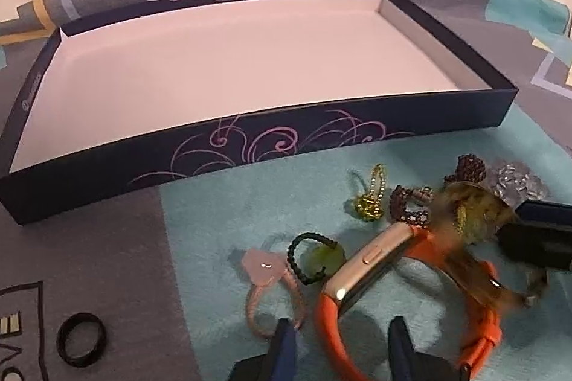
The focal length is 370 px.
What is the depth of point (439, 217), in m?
0.141
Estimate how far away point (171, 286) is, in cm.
13.1
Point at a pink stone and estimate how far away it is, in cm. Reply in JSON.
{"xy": [265, 266], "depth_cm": 14.2}
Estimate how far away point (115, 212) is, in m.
0.146
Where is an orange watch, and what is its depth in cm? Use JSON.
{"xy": [403, 239], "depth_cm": 13.3}
